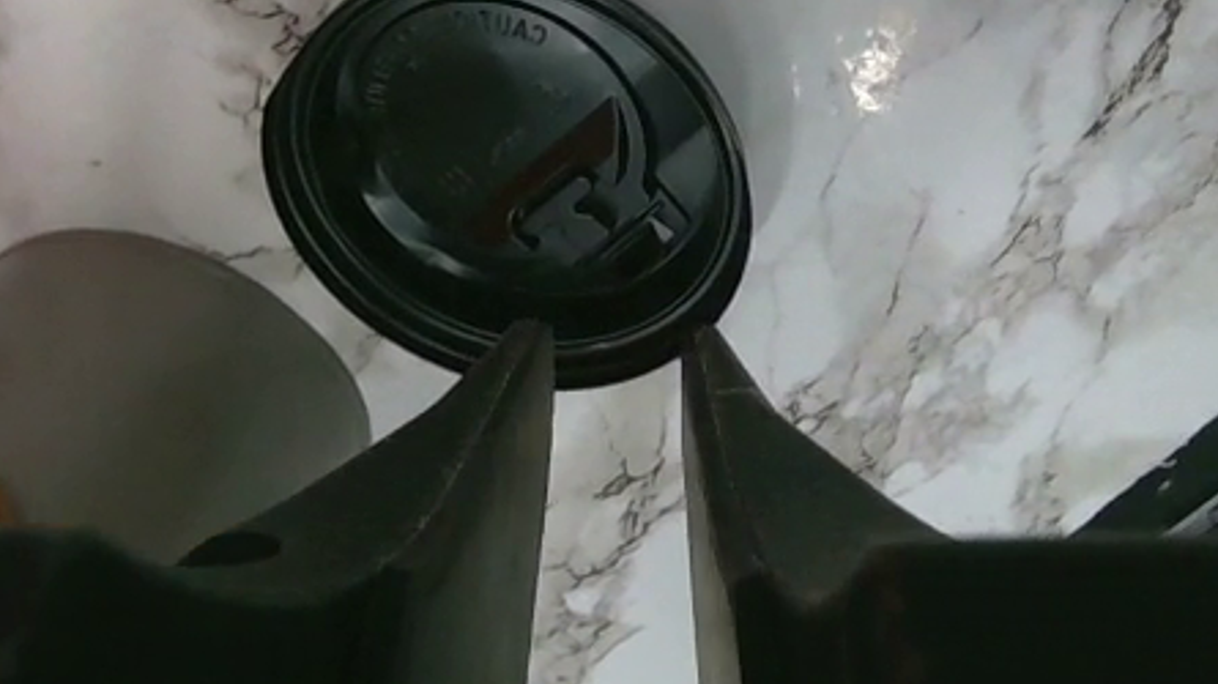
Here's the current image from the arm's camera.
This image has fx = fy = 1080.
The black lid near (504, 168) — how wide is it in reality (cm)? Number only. 9.3
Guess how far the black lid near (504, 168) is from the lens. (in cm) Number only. 21.0
